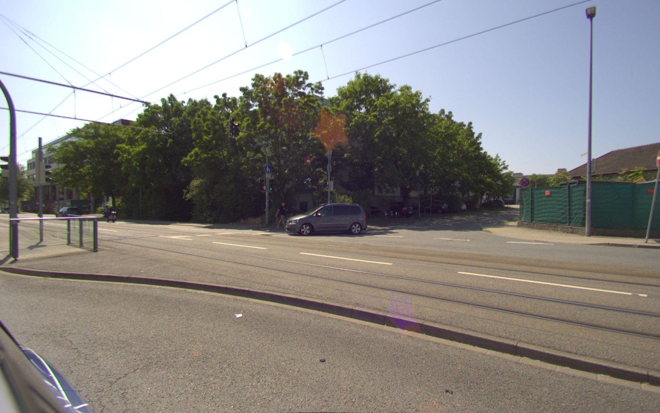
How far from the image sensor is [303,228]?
1709 cm

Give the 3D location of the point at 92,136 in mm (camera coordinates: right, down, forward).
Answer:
(-28810, -8245, 42471)

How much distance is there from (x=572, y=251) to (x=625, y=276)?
4.67 metres

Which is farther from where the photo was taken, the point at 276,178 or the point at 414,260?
the point at 276,178

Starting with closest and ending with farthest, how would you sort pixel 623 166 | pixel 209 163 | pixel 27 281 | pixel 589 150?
1. pixel 27 281
2. pixel 589 150
3. pixel 209 163
4. pixel 623 166

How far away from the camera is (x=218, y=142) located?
2671cm

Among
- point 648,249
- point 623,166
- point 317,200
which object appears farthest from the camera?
point 623,166

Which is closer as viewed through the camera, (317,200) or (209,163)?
(209,163)

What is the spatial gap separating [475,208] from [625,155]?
17.5 meters

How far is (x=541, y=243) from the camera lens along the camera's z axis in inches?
534

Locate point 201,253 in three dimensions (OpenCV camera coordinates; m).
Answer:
(-3.64, 1.39, 10.16)

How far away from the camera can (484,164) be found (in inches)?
1832

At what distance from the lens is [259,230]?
73.2 feet

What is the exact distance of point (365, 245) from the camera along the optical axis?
1361 cm

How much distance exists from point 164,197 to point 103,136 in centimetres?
1453

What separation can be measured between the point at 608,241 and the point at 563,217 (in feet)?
11.5

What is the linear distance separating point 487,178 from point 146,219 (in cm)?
4441

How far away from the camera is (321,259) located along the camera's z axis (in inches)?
349

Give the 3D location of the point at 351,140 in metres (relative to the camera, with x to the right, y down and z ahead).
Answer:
(2.26, -5.26, 28.89)

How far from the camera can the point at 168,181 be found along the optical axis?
34398mm

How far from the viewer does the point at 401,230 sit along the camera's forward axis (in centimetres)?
2097

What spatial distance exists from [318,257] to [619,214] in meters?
13.6

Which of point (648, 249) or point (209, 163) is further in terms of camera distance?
point (209, 163)
